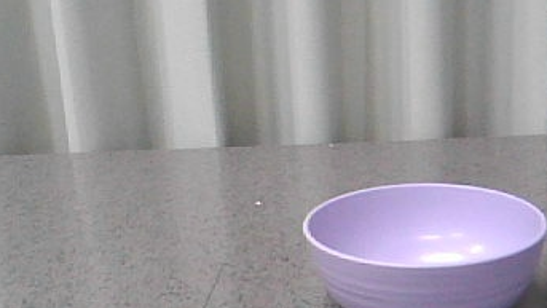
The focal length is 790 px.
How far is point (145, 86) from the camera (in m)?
0.893
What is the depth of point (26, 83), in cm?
90.4
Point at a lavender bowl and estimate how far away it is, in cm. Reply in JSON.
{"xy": [396, 276], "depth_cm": 37.9}
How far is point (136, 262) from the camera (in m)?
0.558
